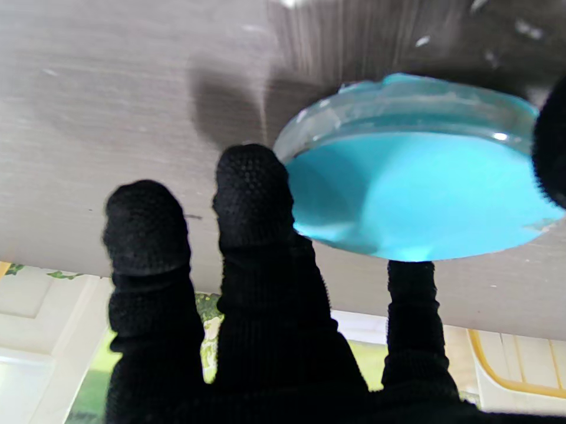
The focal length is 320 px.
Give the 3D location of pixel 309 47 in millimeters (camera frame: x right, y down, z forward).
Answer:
(6, -37, 71)

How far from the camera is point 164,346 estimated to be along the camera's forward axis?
0.275 feet

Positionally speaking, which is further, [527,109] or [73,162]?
[73,162]

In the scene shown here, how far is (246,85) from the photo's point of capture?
85 mm

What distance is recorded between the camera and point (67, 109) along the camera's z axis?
110 mm

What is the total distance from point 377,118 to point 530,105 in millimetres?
38

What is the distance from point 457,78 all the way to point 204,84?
2.50 inches

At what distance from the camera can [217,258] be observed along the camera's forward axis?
26.7 cm

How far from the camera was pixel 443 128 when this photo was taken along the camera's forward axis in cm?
6.9

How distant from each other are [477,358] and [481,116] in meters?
0.459

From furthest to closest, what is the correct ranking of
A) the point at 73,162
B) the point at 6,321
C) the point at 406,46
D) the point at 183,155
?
the point at 6,321 > the point at 73,162 > the point at 183,155 > the point at 406,46

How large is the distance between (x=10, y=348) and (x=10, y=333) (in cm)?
2.3

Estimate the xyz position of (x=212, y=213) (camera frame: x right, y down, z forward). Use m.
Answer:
(-0.037, 0.001, 0.175)

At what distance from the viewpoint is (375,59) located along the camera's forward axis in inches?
2.77

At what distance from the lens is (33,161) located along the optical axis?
154 millimetres

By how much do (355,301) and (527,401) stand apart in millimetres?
264

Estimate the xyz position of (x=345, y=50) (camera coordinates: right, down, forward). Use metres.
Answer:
(0.014, -0.036, 0.070)

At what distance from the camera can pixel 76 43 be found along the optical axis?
0.273ft

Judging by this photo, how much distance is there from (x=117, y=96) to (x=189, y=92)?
0.081 feet

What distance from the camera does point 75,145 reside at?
0.434 ft

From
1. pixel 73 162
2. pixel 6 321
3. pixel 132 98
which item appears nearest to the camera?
pixel 132 98

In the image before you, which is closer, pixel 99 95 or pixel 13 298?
pixel 99 95

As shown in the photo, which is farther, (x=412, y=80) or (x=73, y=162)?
(x=73, y=162)
